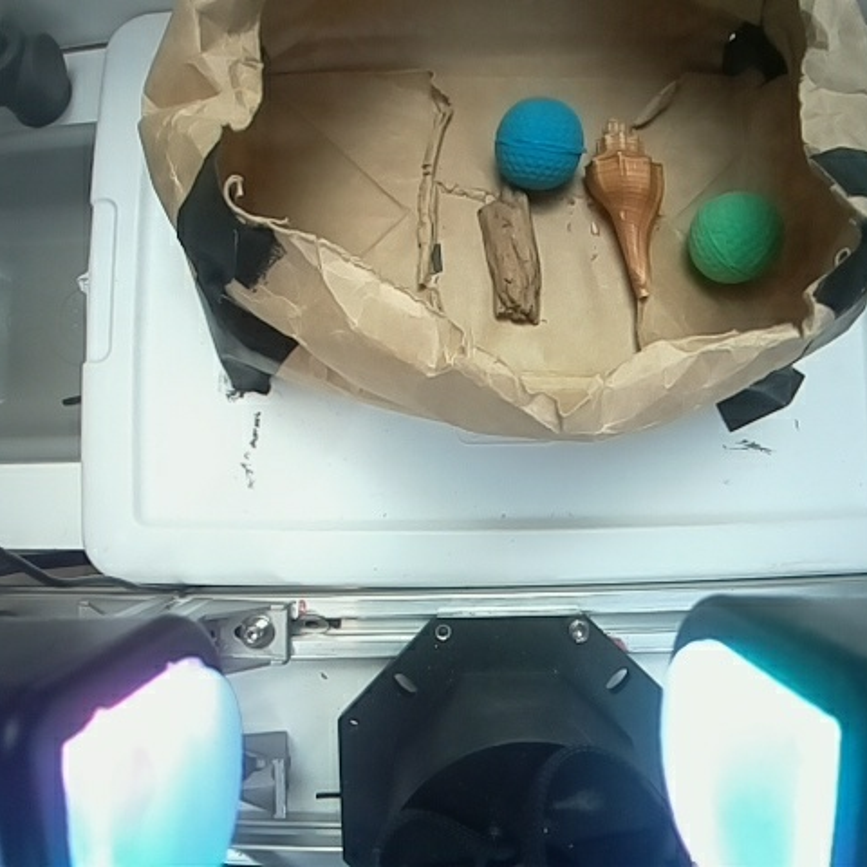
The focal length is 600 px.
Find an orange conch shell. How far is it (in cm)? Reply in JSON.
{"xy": [625, 199], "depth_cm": 27.0}
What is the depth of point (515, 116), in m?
0.27
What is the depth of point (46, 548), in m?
0.29
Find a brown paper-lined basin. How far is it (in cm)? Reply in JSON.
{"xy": [405, 353], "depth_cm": 16.9}
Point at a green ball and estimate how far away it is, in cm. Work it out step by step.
Location: (736, 237)
Endpoints: (687, 238), (779, 238)
Span in the image = 779 − 687 = 92 px
Physical span ≈ 3.9 cm
Distance = focal length × physical span / span in the image = 600 × 3.9 / 92 = 25.4 cm
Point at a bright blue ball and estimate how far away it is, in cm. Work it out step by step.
Location: (539, 141)
Endpoints: (539, 98), (539, 192)
Span in the image = 192 − 98 = 94 px
Physical span ≈ 4.1 cm
Distance = focal length × physical span / span in the image = 600 × 4.1 / 94 = 26.2 cm
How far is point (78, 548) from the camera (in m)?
0.29
